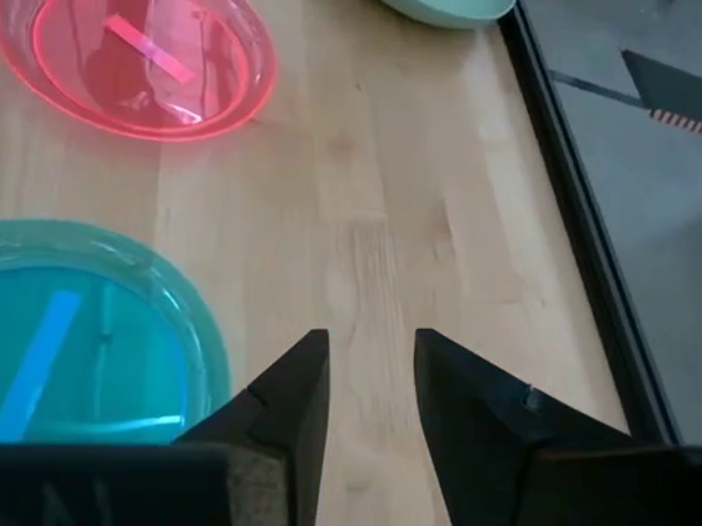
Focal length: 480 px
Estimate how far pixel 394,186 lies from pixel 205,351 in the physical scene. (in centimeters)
~16.9cm

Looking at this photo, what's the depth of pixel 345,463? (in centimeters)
~23.1cm

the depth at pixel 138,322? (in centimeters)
~21.7cm

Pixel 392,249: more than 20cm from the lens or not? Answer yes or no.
Yes

